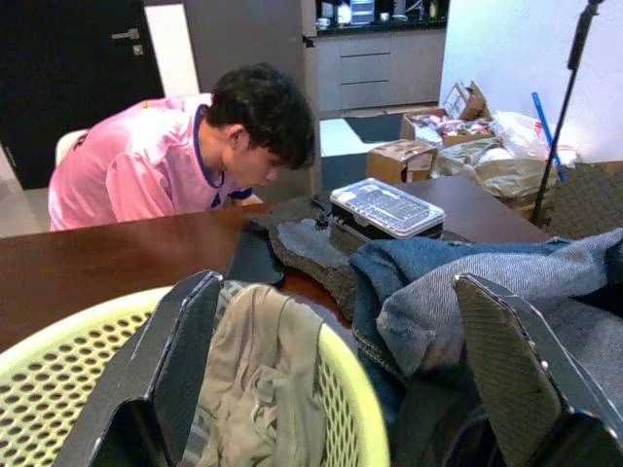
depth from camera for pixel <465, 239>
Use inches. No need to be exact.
23 inches

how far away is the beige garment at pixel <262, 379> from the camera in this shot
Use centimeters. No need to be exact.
35 centimeters

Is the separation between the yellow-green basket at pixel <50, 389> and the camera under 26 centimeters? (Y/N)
N

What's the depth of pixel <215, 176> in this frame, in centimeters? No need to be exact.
91 centimeters

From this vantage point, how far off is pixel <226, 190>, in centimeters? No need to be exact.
99 centimeters

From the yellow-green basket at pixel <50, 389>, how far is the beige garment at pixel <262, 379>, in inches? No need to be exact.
7 inches

